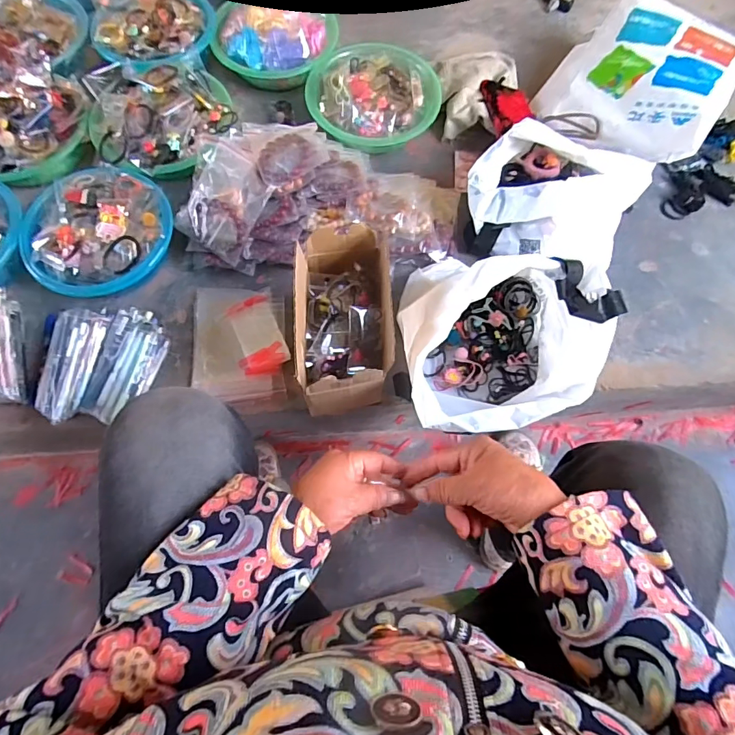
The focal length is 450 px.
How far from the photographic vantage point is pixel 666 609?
306mm

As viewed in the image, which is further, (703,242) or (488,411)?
(703,242)

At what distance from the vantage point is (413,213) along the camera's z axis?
739 millimetres

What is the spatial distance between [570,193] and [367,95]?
39.5cm

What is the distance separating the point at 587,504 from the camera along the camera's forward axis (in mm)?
347

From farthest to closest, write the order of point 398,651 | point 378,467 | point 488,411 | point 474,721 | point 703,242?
point 703,242
point 488,411
point 378,467
point 398,651
point 474,721

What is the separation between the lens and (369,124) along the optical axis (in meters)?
0.793

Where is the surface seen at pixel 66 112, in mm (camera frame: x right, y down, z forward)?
(-508, -429, 765)

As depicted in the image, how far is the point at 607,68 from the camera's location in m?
0.809

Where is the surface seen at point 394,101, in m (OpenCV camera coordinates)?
(0.049, -0.481, 0.822)

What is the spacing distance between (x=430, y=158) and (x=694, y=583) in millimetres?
758

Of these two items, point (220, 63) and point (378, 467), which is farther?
point (220, 63)

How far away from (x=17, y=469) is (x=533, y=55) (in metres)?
1.321

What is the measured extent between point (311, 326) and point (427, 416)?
0.197 metres

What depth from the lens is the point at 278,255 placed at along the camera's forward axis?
73.0 centimetres

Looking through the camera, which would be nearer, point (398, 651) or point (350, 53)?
point (398, 651)

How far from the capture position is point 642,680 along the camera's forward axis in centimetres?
29.2

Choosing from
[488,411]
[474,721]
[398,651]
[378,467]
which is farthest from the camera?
[488,411]

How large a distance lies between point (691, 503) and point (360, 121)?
2.413 ft

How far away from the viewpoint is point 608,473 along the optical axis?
0.414 meters

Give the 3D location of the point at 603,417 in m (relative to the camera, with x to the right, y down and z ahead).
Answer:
(0.467, 0.100, 0.899)

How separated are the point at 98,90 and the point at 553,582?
98.6cm

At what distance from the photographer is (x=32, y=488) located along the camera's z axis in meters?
0.826
